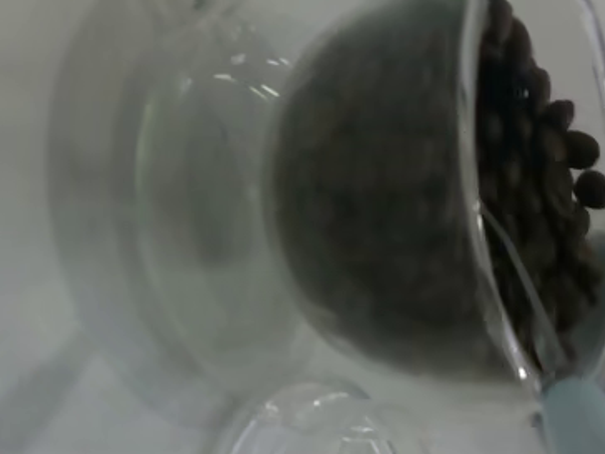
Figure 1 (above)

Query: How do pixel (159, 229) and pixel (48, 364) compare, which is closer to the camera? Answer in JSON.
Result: {"value": "pixel (48, 364)"}
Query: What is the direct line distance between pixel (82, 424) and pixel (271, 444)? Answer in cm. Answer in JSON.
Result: {"value_cm": 6.5}
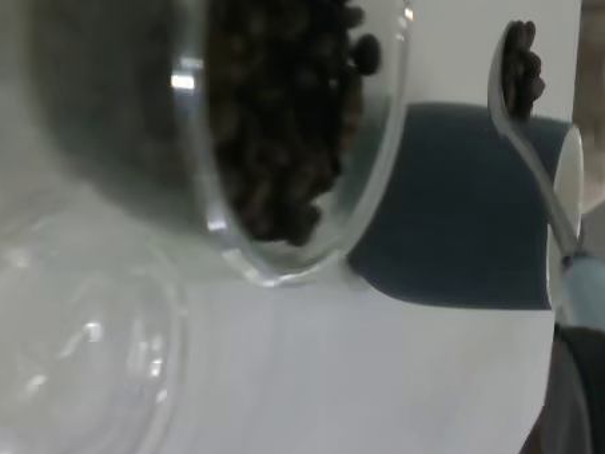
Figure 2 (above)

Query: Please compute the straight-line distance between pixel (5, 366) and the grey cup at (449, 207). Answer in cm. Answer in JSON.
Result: {"value_cm": 18.9}
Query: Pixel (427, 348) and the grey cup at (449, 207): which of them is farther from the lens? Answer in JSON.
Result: {"value": "pixel (427, 348)"}
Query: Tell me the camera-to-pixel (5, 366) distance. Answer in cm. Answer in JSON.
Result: {"value_cm": 20.3}
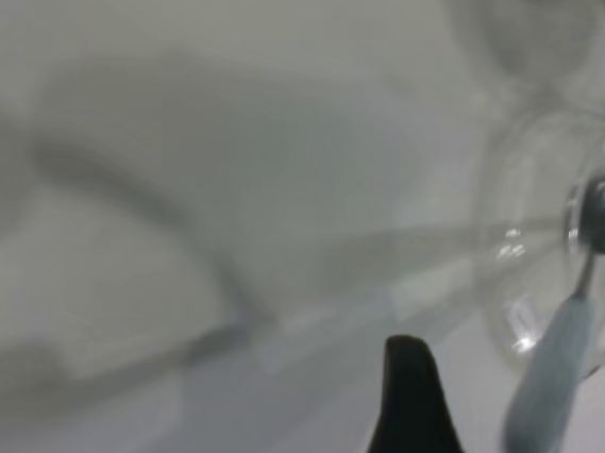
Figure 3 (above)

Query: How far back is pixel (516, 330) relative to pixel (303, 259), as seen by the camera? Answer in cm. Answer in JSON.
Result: {"value_cm": 5.7}
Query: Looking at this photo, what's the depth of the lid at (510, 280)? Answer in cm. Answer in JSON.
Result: {"value_cm": 21.7}
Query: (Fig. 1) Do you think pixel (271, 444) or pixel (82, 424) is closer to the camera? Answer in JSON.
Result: {"value": "pixel (82, 424)"}
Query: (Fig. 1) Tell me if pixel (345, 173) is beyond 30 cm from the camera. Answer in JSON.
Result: {"value": false}
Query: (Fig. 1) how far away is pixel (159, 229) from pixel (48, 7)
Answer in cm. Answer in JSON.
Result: {"value_cm": 5.1}
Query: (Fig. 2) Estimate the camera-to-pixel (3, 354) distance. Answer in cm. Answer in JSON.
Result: {"value_cm": 20.2}
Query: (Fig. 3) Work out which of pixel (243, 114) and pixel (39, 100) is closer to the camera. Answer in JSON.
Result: {"value": "pixel (39, 100)"}
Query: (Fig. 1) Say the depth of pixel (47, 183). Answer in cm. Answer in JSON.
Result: {"value_cm": 19.8}
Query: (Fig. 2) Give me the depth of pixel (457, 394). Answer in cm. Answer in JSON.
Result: {"value_cm": 57.9}
